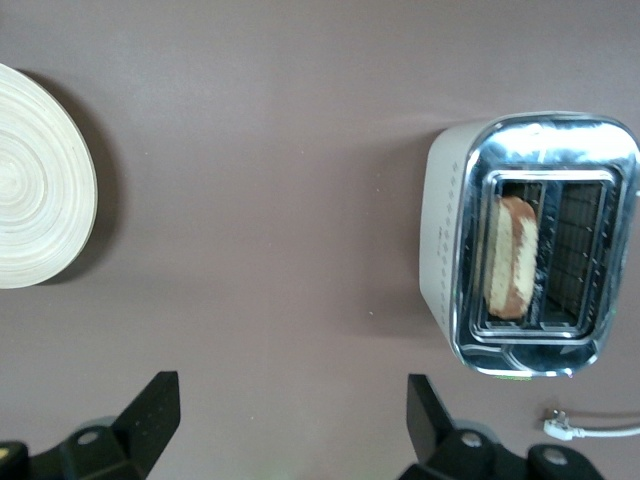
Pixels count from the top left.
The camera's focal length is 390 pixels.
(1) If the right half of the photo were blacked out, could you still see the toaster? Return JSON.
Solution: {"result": "no"}
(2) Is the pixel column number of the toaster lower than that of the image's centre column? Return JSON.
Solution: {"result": "no"}
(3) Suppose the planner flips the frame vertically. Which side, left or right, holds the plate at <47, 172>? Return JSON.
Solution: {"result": "left"}
